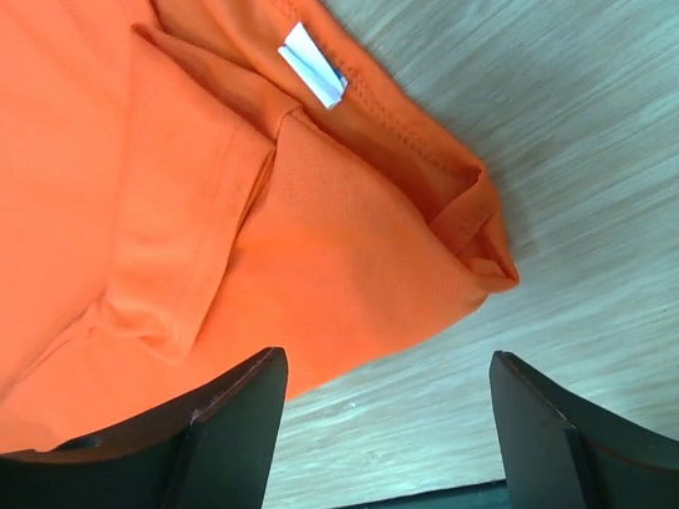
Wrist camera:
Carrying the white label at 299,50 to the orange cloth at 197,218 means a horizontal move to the left in the frame.
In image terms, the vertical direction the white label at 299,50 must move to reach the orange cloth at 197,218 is down.
